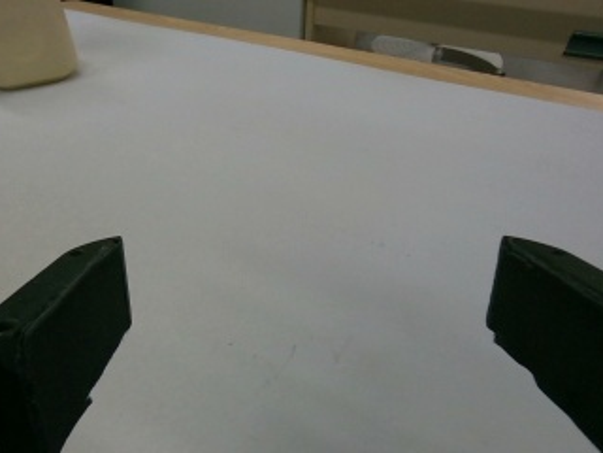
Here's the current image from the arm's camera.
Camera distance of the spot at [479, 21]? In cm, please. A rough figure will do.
Roughly 126 centimeters
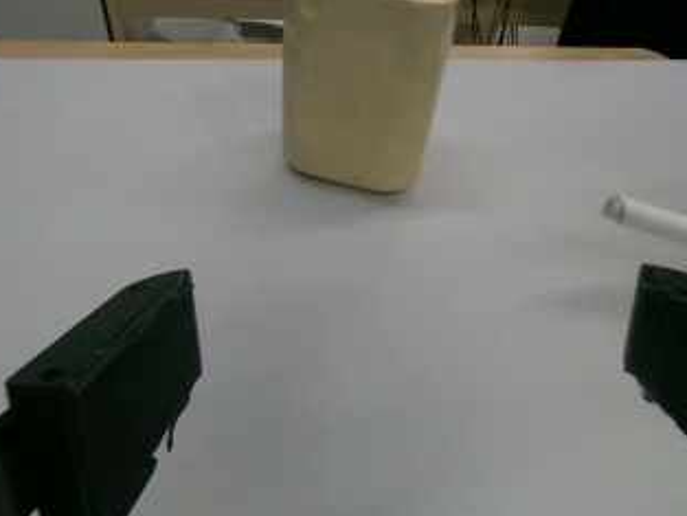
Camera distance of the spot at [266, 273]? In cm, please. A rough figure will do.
Roughly 23 centimeters
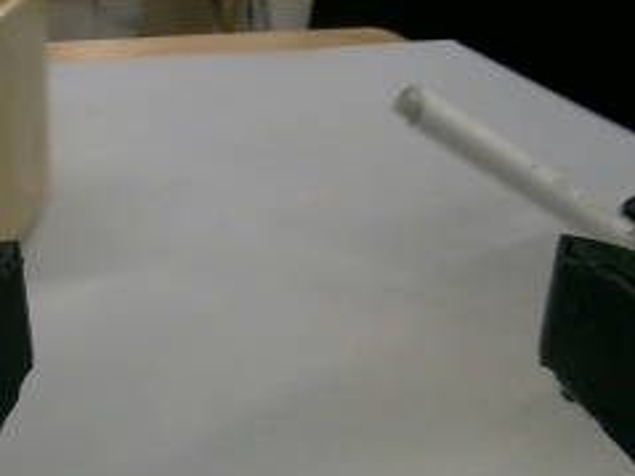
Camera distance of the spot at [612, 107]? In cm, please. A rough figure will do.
Roughly 132 centimeters
